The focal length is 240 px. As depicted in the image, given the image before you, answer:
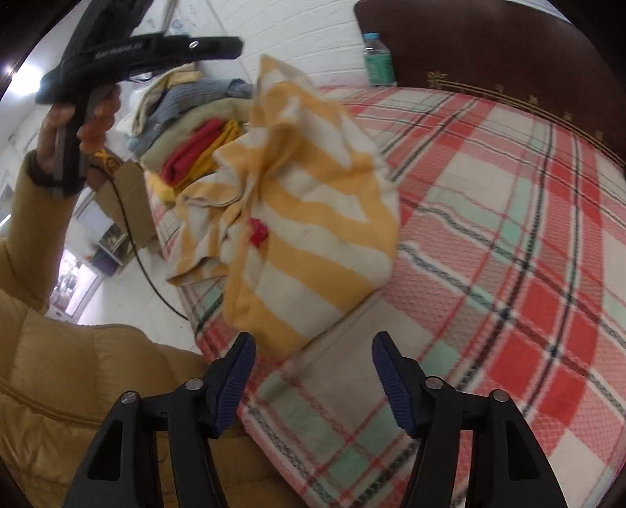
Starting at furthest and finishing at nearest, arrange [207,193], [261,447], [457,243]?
[207,193] → [457,243] → [261,447]

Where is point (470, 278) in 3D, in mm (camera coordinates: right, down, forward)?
(105, 3, 140)

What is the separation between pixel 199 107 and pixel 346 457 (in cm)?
48.3

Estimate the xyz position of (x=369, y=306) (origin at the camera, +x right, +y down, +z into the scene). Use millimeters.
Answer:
(35, 21, 154)

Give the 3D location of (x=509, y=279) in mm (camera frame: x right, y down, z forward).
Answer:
(135, 4, 129)

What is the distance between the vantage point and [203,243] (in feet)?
0.687

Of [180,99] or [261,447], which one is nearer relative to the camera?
[261,447]

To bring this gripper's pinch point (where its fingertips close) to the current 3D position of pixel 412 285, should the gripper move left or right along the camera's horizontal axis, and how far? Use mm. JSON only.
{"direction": "right", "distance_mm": 64}

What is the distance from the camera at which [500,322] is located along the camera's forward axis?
0.385ft

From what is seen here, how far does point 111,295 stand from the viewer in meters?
1.506

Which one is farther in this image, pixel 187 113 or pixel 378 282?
pixel 187 113

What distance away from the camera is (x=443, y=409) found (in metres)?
0.060

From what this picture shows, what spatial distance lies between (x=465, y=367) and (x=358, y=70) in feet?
2.297

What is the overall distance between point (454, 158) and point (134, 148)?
48.4 centimetres

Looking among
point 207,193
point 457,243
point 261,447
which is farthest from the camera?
point 207,193

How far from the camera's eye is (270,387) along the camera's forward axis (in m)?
0.147

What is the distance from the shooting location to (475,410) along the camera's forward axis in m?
0.061

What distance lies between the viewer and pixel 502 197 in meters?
0.164

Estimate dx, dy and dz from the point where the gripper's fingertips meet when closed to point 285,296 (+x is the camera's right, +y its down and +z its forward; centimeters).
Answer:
(-2.0, -2.2, 2.5)

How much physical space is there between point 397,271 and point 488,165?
172 millimetres

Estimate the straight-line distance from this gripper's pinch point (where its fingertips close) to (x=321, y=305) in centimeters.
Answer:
2.8

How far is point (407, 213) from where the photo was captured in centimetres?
18.6

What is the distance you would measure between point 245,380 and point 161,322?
1.332 metres

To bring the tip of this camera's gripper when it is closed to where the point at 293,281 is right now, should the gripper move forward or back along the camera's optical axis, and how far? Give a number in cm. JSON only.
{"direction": "forward", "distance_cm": 2.5}

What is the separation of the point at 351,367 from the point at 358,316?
0.034 m

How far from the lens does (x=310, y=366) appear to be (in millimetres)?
146

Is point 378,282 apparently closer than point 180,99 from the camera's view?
Yes
